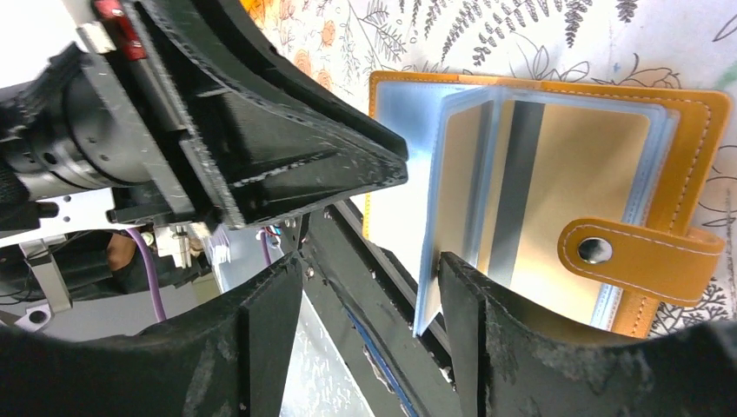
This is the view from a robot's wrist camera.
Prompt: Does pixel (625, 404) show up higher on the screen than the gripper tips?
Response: Nope

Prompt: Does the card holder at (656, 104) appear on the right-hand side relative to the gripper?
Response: Yep

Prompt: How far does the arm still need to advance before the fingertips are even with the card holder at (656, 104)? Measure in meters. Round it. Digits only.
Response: 0.02

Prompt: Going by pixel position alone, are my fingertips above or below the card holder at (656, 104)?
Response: Below

